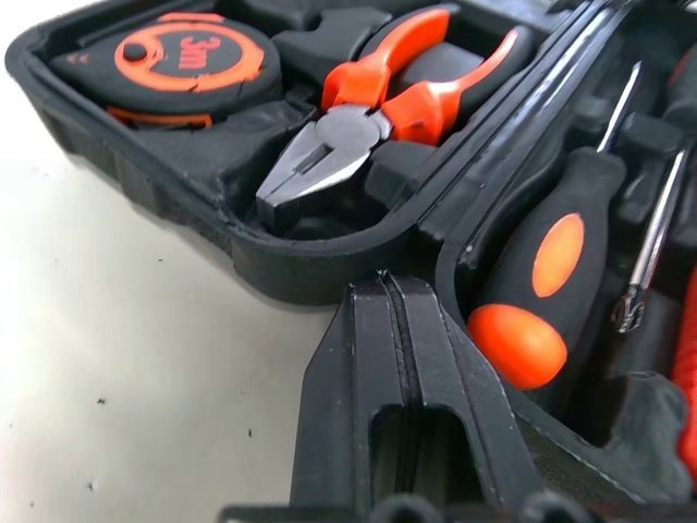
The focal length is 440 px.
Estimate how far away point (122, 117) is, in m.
0.118
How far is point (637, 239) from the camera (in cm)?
12.1
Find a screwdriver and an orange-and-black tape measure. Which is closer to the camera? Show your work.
Screwdriver: pixel (541, 288), depth ≈ 9.4 cm
Orange-and-black tape measure: pixel (180, 69), depth ≈ 12.5 cm
Depths: 9.4 < 12.5
Closer to the camera: screwdriver
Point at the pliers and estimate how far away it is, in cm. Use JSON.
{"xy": [359, 120], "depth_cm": 12.4}
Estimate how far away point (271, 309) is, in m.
0.114
